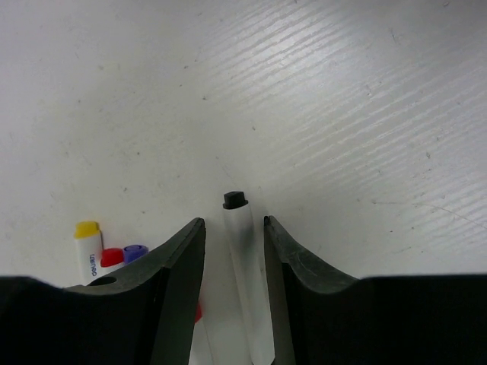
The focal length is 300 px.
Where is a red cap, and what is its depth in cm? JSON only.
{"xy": [112, 256], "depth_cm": 16.2}
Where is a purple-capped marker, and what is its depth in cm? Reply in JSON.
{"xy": [134, 251], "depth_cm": 15.9}
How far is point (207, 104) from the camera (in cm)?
14.7
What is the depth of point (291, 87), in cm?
14.0
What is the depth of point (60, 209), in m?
0.168
